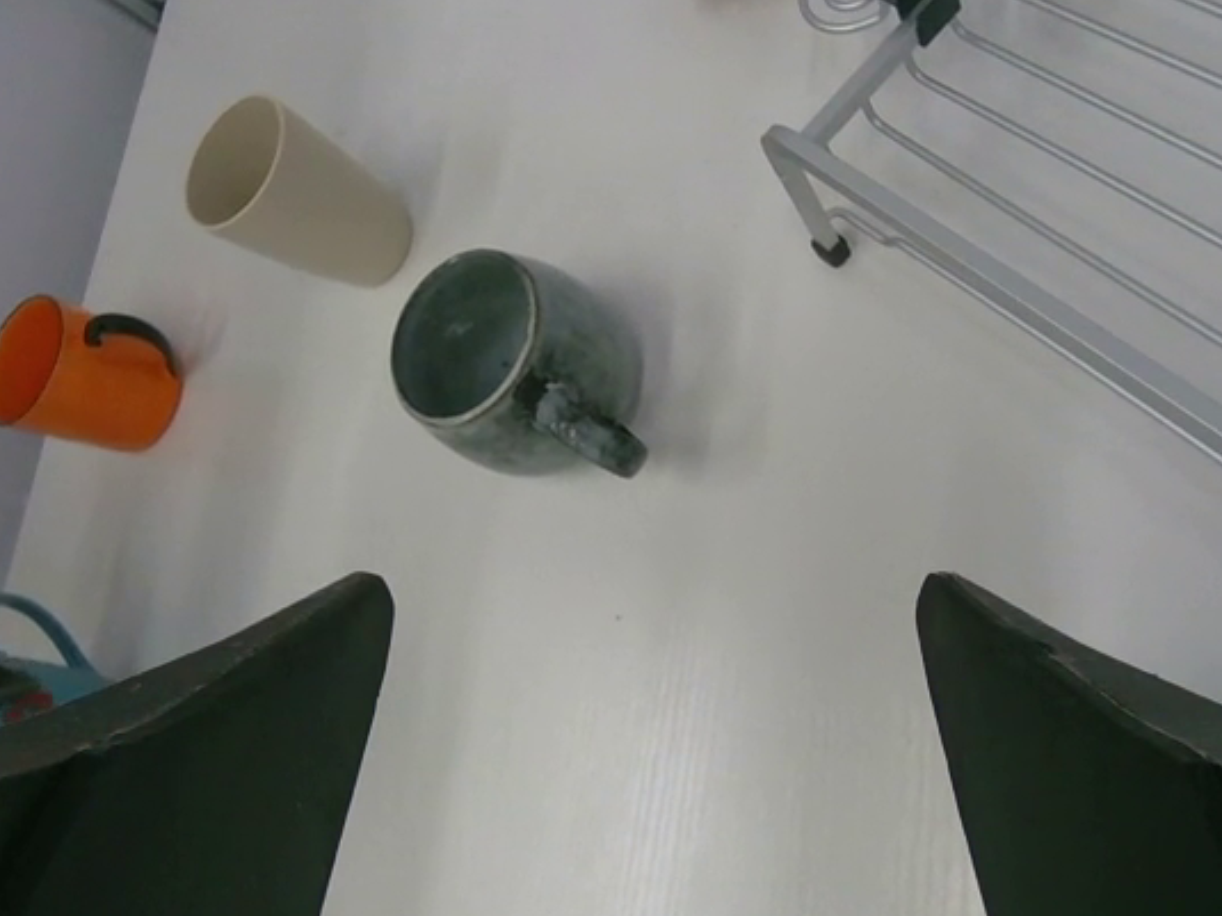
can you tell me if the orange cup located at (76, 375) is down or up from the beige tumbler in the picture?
down
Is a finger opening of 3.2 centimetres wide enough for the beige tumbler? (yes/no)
no
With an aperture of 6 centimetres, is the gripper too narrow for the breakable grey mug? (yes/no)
yes
